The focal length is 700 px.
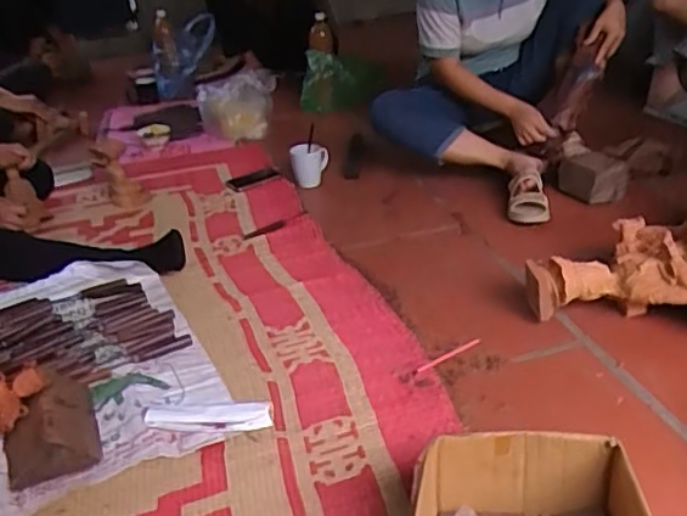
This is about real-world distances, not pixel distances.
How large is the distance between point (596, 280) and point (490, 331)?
0.20m

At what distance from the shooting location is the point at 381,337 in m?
1.26

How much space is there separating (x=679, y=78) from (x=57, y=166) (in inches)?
67.64

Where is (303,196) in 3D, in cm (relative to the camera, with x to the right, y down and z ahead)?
(-10.4, -15.9, 181.5)

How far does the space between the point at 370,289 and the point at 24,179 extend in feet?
2.87

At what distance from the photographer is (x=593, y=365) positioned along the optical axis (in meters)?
1.14

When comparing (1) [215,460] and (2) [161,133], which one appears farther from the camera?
(2) [161,133]

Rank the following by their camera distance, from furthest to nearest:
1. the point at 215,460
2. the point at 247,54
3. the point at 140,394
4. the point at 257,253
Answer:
the point at 247,54
the point at 257,253
the point at 140,394
the point at 215,460

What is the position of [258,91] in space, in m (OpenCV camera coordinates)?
(-0.246, -0.479, 2.015)

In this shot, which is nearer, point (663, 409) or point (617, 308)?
point (663, 409)

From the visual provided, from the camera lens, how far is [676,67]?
76.67 inches

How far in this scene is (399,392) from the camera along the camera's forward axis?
111.5 cm

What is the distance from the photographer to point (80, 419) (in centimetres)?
106.4

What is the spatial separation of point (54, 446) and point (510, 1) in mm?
1364

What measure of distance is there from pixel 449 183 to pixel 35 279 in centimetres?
98.7

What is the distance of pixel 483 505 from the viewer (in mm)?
872

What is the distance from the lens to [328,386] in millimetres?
1152

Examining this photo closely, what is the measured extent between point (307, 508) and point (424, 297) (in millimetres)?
547

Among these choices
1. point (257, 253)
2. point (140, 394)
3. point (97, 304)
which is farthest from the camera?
point (257, 253)

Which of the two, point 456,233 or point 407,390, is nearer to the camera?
point 407,390

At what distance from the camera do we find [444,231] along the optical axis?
5.147 feet

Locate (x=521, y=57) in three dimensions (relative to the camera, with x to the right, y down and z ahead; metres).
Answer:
(0.449, -0.506, 1.770)

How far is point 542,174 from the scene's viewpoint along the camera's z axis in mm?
1684
